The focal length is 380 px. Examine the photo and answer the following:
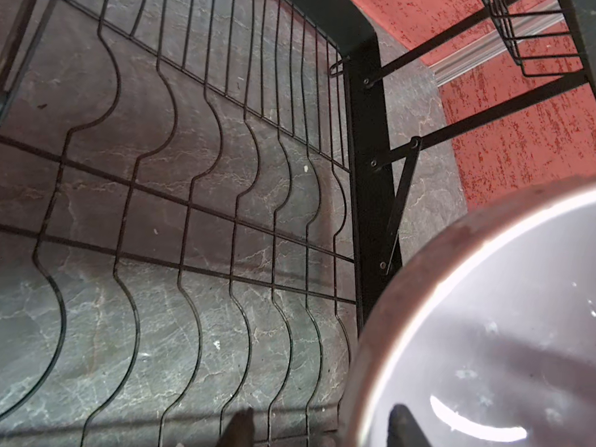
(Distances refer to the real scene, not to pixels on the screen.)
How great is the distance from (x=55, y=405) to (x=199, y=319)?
0.268 ft

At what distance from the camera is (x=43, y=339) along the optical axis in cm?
19.3

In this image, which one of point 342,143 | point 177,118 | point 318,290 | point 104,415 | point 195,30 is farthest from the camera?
point 342,143

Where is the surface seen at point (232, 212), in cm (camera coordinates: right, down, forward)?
(-4.7, -0.8, 28.8)

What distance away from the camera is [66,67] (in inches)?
8.97

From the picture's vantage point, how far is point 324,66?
0.440 meters

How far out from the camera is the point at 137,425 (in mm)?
212

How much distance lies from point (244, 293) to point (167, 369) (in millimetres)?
70

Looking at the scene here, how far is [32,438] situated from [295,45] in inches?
14.54

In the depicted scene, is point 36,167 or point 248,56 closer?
point 36,167

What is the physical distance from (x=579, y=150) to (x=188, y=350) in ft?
2.352

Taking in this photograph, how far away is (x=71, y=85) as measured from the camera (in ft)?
0.746

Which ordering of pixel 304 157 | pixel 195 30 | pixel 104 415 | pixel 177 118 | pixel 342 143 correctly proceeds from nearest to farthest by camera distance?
pixel 104 415 → pixel 177 118 → pixel 195 30 → pixel 304 157 → pixel 342 143

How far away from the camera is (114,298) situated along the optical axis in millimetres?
218

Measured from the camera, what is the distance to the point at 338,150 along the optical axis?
42.1 cm

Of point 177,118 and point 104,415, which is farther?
point 177,118

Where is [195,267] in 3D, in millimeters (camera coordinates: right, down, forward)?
(-66, 26, 256)

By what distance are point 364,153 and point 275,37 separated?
141 millimetres

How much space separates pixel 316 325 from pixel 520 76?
66.6 cm

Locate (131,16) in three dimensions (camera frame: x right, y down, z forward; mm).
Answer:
(-110, -130, 260)

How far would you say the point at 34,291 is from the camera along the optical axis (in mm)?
194

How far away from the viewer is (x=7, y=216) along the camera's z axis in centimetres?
19.4
